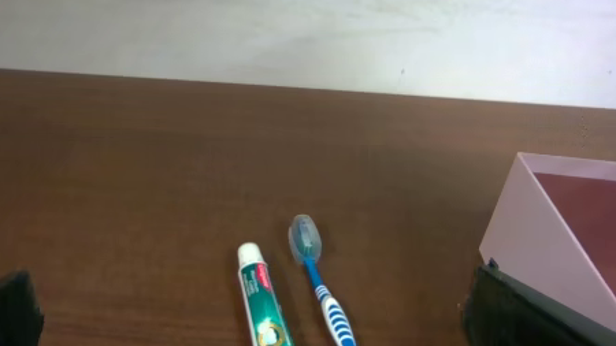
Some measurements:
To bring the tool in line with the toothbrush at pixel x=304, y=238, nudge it right.
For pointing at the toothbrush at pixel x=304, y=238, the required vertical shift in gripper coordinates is down.
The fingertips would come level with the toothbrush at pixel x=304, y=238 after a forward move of 192 mm.
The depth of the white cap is 310 mm.
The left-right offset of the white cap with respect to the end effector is 4 mm to the left.
